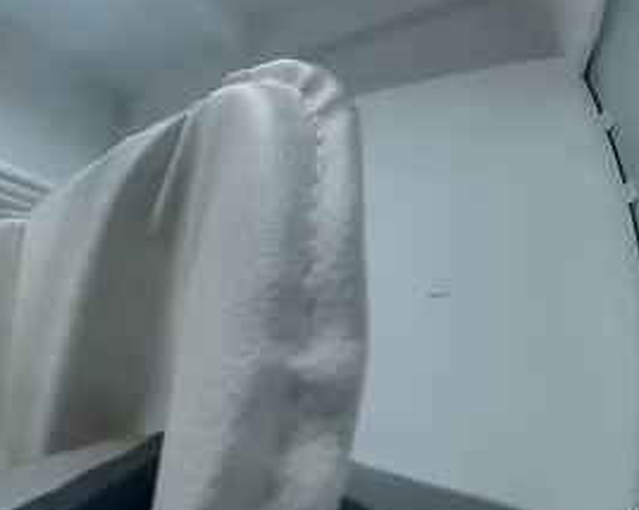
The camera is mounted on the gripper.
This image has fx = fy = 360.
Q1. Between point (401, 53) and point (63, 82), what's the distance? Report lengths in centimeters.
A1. 259.5

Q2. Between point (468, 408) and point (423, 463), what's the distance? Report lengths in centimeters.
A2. 32.1

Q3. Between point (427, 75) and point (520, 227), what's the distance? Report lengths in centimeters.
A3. 111.5

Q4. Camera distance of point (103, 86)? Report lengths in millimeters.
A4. 2673

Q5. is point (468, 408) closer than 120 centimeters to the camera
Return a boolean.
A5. false

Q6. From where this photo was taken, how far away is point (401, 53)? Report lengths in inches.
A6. 90.7

